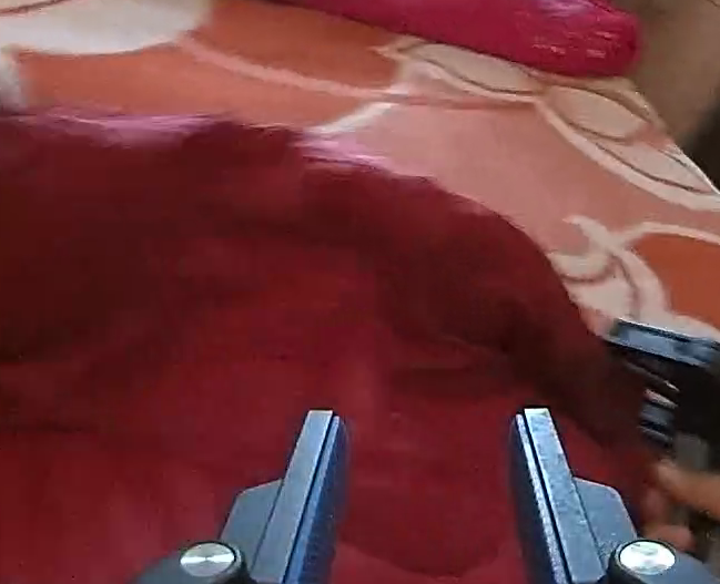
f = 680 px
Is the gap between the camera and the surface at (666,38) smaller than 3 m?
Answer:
Yes
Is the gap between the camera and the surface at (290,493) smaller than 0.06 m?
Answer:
No
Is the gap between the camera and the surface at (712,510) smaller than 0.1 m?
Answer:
No
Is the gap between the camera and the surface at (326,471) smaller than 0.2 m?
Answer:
Yes
